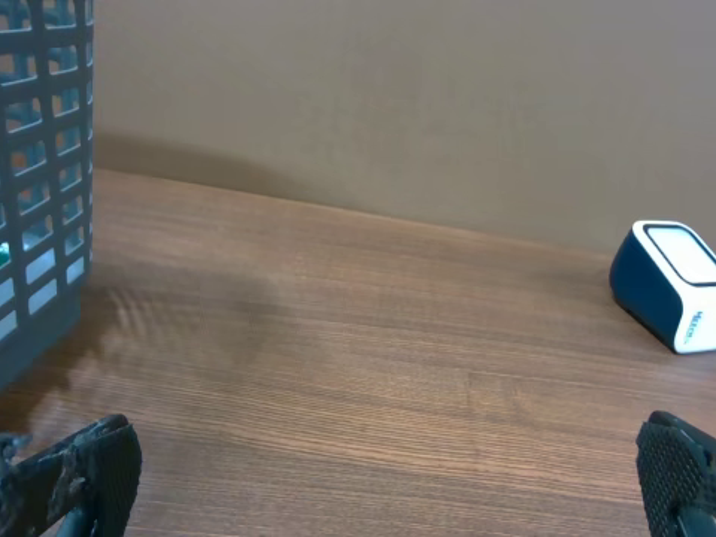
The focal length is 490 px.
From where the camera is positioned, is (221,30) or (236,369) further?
(221,30)

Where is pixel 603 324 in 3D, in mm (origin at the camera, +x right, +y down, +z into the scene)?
(247, 56, 469)

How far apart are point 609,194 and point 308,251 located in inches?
14.99

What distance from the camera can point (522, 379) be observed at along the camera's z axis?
380mm

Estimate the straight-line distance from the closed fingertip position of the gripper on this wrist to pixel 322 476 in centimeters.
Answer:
20.9

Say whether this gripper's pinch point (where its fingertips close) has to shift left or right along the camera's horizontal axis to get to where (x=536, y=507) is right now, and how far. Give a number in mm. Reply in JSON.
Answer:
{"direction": "right", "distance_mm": 100}

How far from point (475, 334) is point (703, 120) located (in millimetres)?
387

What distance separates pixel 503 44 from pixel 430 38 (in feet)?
0.261

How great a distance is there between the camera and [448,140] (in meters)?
0.575

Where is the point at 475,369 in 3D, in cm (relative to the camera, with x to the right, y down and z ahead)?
(9.5, 8.1, 38.4)

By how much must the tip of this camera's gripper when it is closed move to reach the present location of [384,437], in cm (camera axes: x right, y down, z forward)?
(1.1, 7.6, 21.8)

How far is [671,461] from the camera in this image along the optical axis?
0.079m

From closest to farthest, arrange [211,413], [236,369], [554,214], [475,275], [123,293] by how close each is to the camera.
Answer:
[211,413] → [236,369] → [123,293] → [475,275] → [554,214]

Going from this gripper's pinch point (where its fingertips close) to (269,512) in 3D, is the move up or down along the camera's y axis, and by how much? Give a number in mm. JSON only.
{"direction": "down", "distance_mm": 96}

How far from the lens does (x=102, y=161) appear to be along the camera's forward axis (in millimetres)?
636

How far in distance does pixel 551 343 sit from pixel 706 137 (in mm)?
340

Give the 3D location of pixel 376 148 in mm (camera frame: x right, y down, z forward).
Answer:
(24, -146, 589)

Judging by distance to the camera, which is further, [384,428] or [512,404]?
[512,404]

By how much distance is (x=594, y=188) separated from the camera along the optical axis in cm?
58.3

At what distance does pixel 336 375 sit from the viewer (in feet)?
1.181

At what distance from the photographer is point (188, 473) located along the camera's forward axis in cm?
27.6

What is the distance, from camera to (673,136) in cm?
54.1

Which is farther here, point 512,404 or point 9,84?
point 512,404

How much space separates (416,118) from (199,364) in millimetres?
373

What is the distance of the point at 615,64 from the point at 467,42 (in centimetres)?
16.5

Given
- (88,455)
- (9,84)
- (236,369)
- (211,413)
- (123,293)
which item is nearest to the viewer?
(88,455)

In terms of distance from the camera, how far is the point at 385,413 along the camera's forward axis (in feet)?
1.087
